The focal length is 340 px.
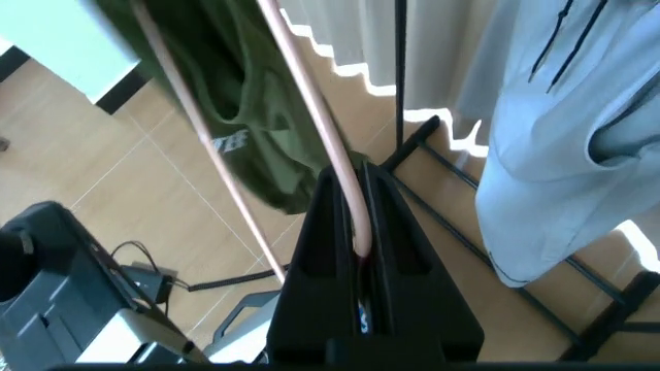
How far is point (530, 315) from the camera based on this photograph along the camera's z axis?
937mm

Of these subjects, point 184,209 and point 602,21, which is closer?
point 602,21

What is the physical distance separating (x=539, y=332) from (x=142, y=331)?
0.993m

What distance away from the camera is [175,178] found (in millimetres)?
1370

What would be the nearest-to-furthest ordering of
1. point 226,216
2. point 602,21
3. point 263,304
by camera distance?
point 602,21 < point 263,304 < point 226,216

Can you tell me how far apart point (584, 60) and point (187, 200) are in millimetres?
1295

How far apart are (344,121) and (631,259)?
95.9 cm

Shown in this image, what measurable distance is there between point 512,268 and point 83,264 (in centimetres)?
69.2

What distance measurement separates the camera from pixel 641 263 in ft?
2.977

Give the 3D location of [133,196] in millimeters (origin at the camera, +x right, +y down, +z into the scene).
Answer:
(-819, 31, 1400)

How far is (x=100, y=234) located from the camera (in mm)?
1383

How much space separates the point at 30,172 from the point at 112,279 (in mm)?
1717

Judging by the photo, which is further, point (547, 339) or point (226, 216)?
point (226, 216)

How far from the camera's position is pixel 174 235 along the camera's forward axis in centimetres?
129.2

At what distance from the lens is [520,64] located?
1.560 ft

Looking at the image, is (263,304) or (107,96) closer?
(263,304)

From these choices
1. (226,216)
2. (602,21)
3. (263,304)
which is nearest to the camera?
(602,21)

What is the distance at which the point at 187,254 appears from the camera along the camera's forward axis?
4.111ft

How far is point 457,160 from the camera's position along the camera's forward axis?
1.120 m

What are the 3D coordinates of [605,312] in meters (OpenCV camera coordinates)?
(0.738, 0.330, 0.890)

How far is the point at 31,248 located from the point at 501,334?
3.468 ft

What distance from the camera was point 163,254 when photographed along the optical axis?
50.33 inches

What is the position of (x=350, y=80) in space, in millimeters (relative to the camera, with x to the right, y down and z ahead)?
(83, -422, 1313)
